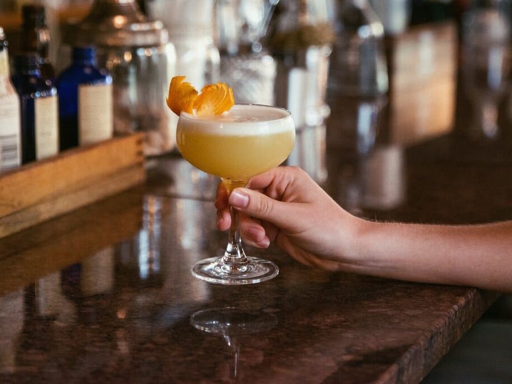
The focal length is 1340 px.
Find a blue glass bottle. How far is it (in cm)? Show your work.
Location: (36, 110)
Endpoints: (28, 54), (43, 158)
Apparent size = √((43 − 28)² + (158 − 54)²) = 105 px
Actual size ≈ 10.3 cm
Depth = focal length × actual size / apparent size = 1340 × 10.3 / 105 = 131.4 cm
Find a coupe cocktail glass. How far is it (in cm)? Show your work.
Location: (235, 165)
Endpoints: (232, 284), (239, 104)
Apparent size = √((239 − 232)² + (284 − 104)²) = 180 px
Actual size ≈ 15.1 cm
Depth = focal length × actual size / apparent size = 1340 × 15.1 / 180 = 112.4 cm
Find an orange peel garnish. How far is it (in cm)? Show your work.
Location: (201, 101)
Endpoints: (169, 95), (234, 101)
Apparent size = √((234 − 169)² + (101 − 95)²) = 65 px
Actual size ≈ 5.4 cm
Depth = focal length × actual size / apparent size = 1340 × 5.4 / 65 = 111.3 cm
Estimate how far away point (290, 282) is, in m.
1.141
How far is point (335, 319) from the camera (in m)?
1.056
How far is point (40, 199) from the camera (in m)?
1.290
